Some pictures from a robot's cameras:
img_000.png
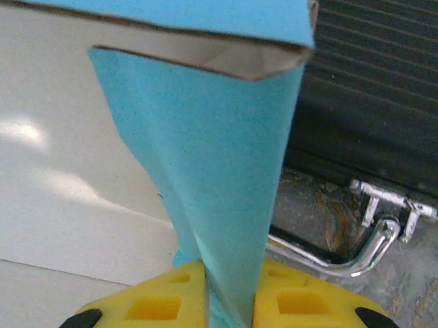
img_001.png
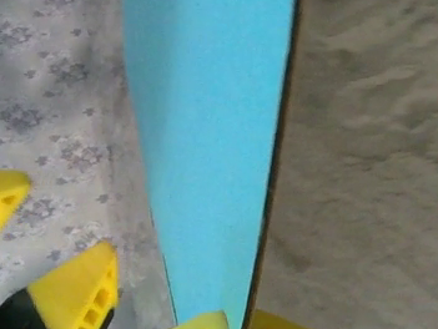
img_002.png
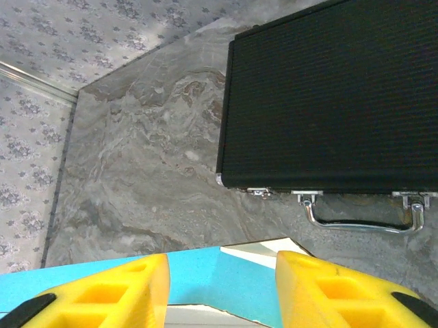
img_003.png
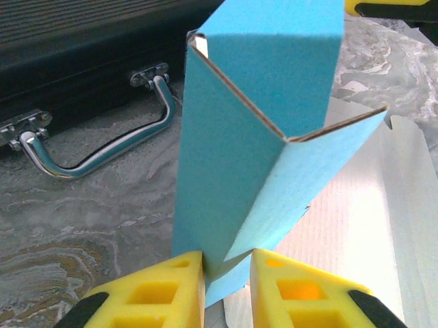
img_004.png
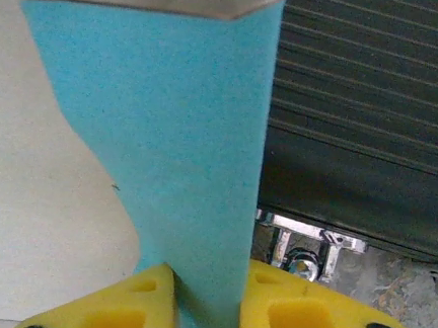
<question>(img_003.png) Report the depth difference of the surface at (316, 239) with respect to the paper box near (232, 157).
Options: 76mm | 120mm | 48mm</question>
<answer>120mm</answer>
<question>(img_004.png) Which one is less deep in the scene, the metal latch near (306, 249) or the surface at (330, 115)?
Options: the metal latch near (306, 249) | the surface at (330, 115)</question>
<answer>the surface at (330, 115)</answer>
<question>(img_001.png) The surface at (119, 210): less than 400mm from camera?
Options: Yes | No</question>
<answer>No</answer>
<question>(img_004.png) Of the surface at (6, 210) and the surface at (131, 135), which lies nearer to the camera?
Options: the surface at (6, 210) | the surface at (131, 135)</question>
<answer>the surface at (131, 135)</answer>
